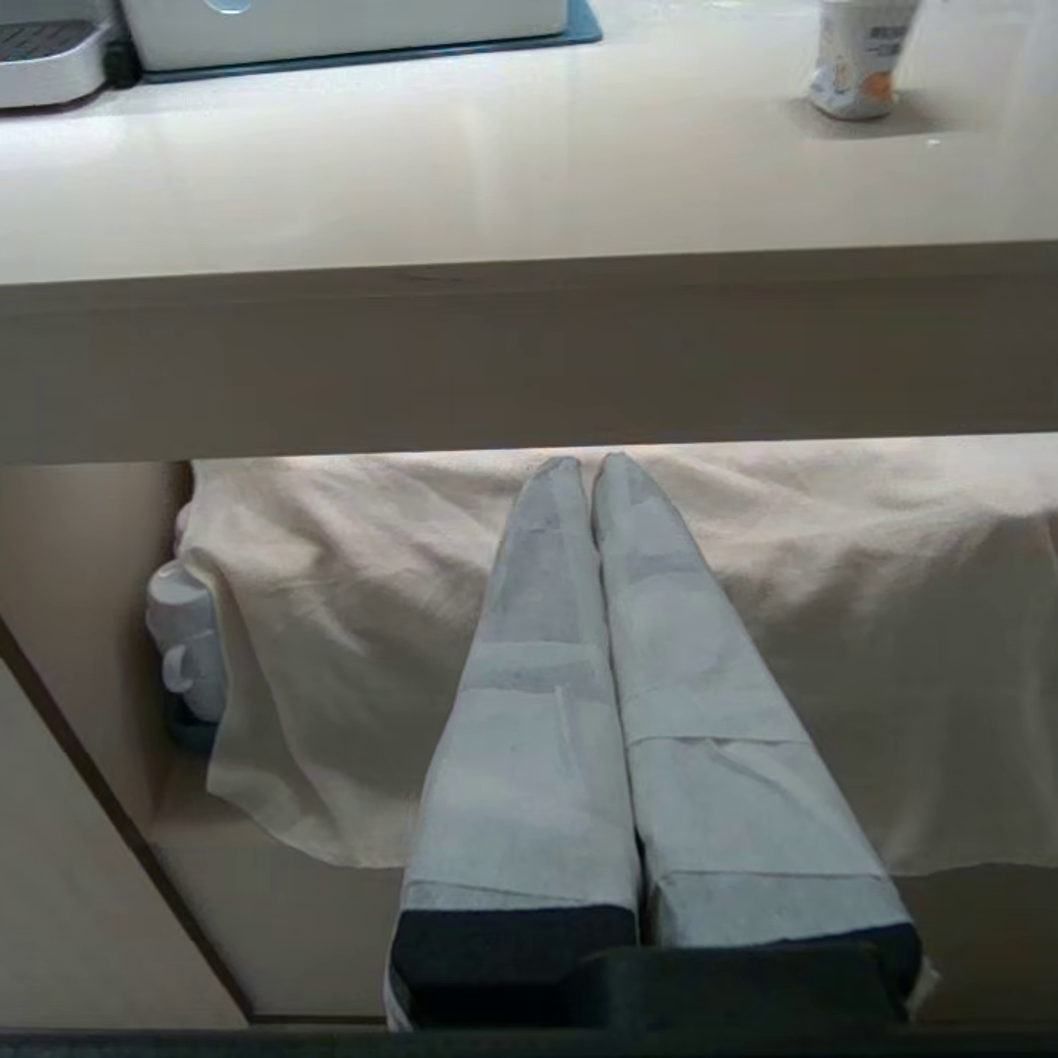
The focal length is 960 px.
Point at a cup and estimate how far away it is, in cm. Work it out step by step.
Position in the image: (857, 62)
Edge pixels: (816, 51), (897, 63)
Size in pixels = √((897 − 816)² + (63 − 51)²) = 82 px
Real size ≈ 4.0 cm
Distance from the camera = focal length × real size / size in pixels = 960 × 4.0 / 82 = 46.8 cm
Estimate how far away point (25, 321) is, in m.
0.429
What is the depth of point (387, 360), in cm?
43.8
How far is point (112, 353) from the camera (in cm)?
44.0
